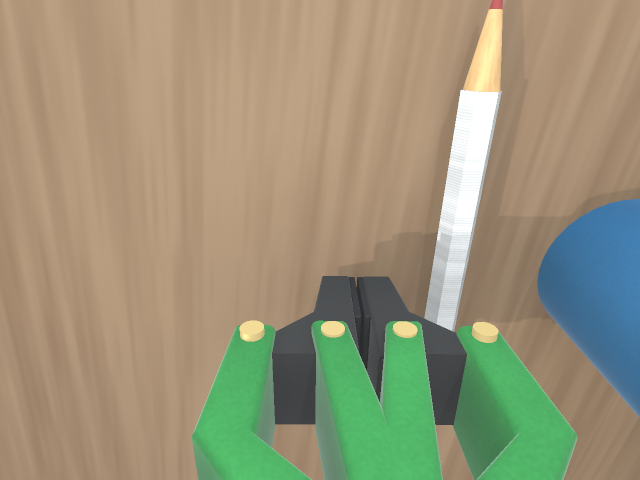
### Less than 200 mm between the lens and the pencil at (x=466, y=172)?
Yes.

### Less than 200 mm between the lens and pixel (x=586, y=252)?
Yes.

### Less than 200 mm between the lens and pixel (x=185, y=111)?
Yes.

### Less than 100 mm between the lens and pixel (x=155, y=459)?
No.

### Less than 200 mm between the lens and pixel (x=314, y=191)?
Yes.

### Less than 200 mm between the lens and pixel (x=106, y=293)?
Yes.

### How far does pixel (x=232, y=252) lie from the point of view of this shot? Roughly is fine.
Around 104 mm.

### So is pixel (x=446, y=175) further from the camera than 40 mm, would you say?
Yes.

